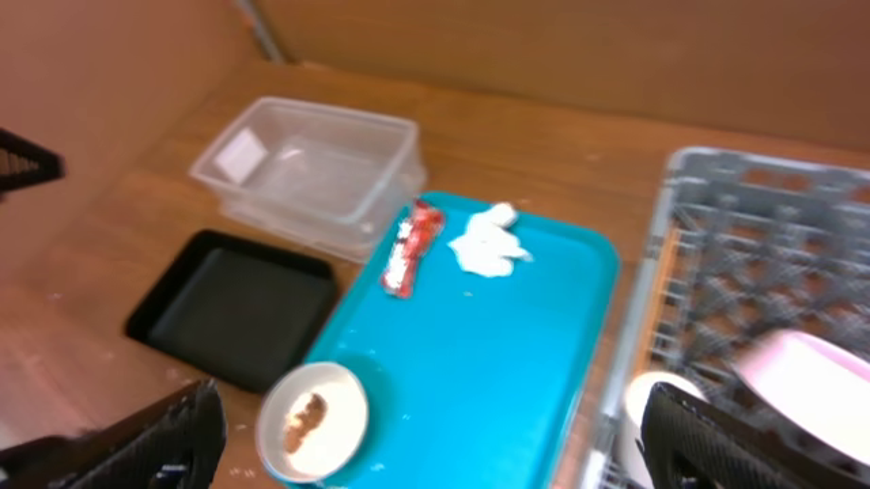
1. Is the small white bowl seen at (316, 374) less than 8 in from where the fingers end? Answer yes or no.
no
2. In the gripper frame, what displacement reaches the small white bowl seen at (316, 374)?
5.3 in to the left, 10.8 in down, 12.7 in forward
